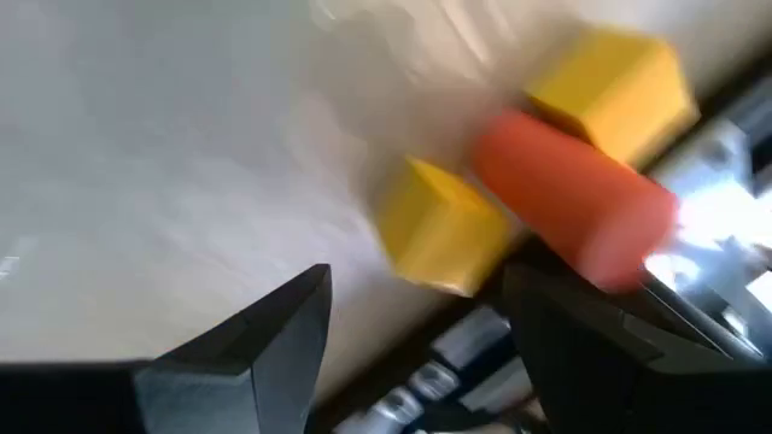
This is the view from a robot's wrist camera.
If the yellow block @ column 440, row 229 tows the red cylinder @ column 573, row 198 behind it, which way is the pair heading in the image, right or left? Left
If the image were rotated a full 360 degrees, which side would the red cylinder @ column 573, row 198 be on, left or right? Right
